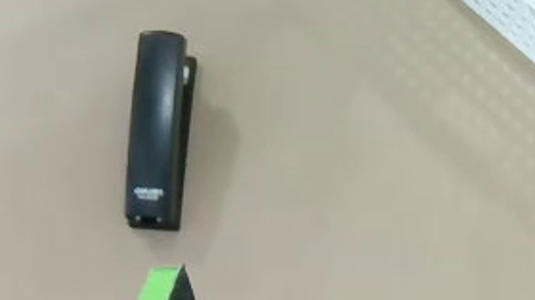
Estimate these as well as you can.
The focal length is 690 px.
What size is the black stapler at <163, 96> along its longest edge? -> 4.7 inches
